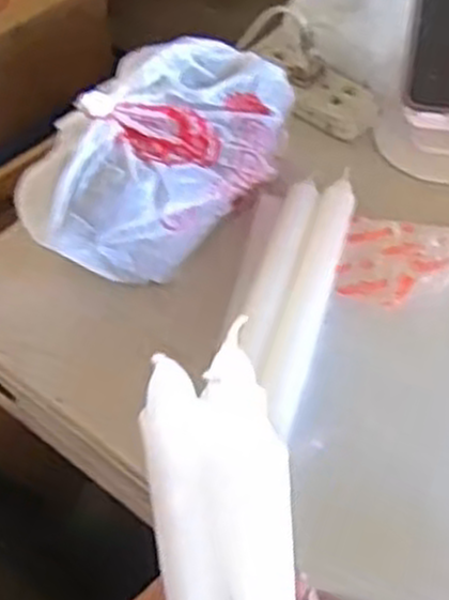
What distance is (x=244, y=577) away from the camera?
0.288 m

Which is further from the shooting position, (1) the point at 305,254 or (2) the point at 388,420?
(1) the point at 305,254

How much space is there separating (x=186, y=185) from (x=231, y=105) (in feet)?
0.220

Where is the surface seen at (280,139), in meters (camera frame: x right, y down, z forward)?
(0.038, -0.109, 0.570)

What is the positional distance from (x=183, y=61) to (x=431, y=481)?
0.299 meters

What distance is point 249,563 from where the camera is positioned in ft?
0.941

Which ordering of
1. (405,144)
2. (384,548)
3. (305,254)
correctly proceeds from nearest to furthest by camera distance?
(384,548) < (305,254) < (405,144)

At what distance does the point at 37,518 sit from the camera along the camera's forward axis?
1057 mm

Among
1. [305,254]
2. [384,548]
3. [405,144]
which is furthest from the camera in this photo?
[405,144]

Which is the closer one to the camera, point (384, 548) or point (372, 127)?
point (384, 548)

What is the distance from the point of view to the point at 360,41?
2.068 feet

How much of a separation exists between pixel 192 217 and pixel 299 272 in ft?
0.238

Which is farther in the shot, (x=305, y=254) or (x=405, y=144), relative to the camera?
(x=405, y=144)

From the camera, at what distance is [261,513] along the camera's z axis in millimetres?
281

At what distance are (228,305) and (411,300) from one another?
110mm

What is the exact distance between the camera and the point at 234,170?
1.723 ft

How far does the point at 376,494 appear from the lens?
0.436 meters

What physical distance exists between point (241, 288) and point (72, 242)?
0.345 feet

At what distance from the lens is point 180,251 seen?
51.9 cm

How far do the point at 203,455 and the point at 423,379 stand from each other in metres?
0.237

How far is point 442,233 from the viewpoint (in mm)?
547

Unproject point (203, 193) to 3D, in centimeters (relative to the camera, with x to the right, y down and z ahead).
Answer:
(-1.3, -6.5, 50.8)

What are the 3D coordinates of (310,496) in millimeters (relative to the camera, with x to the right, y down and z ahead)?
(43, 100, 433)
